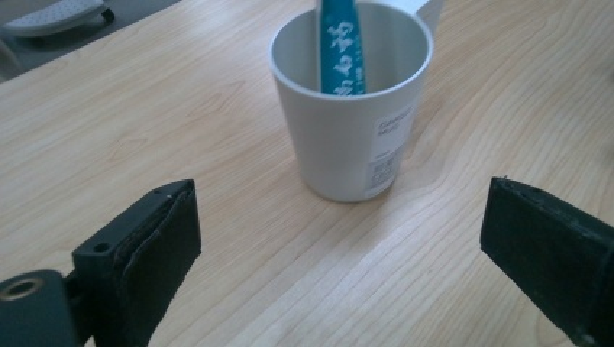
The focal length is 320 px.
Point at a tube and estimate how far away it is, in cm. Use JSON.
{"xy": [338, 46], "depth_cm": 14.5}
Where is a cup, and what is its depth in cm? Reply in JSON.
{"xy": [352, 109], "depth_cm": 13.0}
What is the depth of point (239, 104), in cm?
27.3
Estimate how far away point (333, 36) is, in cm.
14.3
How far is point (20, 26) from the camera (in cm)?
141.2
